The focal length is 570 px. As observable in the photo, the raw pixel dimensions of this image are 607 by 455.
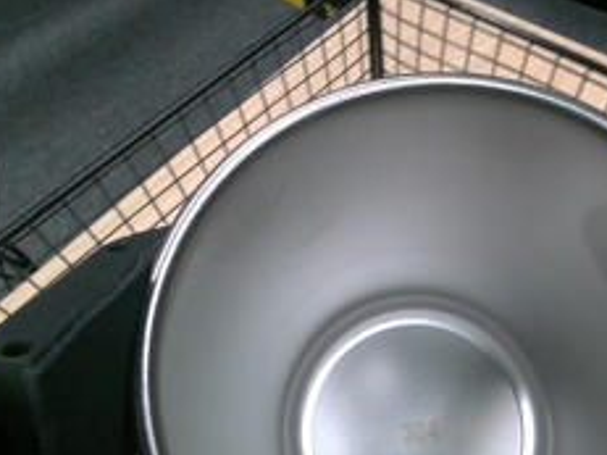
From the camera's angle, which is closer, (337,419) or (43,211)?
(337,419)

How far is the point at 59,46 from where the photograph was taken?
1664 millimetres

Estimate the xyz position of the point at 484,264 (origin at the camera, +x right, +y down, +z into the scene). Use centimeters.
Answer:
(3.5, 0.7, 10.6)

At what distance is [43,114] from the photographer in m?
1.512

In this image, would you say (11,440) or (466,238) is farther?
(466,238)

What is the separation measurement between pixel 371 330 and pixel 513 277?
0.100 feet

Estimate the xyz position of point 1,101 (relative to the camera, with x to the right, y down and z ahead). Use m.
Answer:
(-0.743, -0.316, 1.561)

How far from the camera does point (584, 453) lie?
0.092m

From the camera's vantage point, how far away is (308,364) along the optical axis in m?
0.110

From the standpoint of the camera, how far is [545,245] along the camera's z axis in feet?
0.318

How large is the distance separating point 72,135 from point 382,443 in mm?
1481

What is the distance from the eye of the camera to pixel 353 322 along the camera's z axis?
0.375 feet

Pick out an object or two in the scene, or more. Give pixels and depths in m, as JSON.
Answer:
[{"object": "steel cup", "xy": [458, 332], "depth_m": 0.113}]

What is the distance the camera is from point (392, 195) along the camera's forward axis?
0.332ft

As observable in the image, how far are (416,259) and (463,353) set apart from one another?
2.2 centimetres

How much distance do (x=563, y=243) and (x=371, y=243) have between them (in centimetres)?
3.5

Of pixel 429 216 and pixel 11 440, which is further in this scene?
pixel 429 216

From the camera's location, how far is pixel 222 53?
155.4cm
